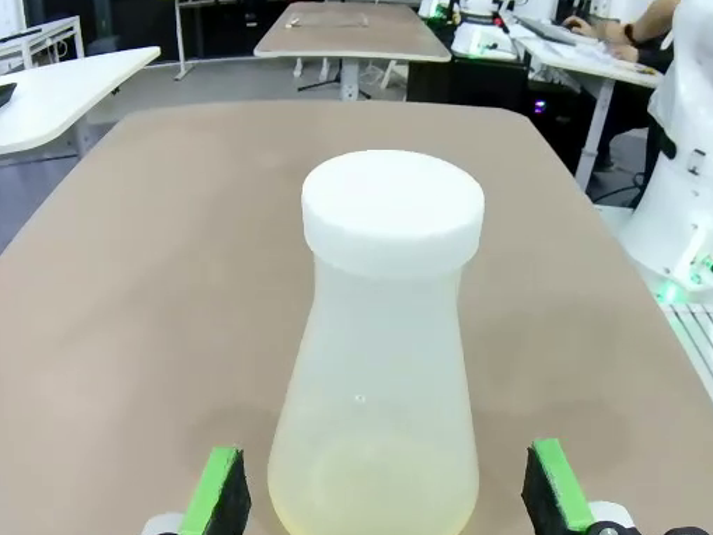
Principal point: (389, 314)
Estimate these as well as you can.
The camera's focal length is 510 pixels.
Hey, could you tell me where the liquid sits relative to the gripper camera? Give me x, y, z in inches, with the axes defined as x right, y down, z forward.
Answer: [-0.3, 2.8, 7.2]
